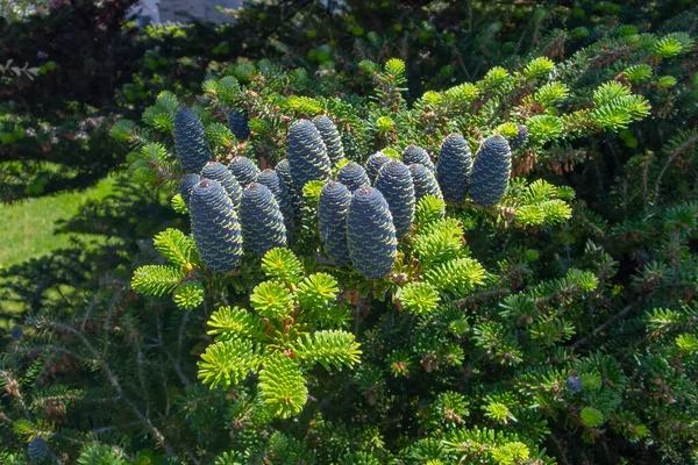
What depth does the camera see the cluster of pine cones at?
a) 72 centimetres
b) 34 centimetres
Answer:
a) 72 centimetres
What depth does the camera see the upright pine cone at (371,234) at?
a) 101 centimetres
b) 146 centimetres
c) 69 centimetres
d) 48 centimetres
Answer:
c) 69 centimetres
What depth does the camera see the surface at (363,228) at?
a) 41 centimetres
b) 25 centimetres
c) 69 centimetres
Answer:
c) 69 centimetres
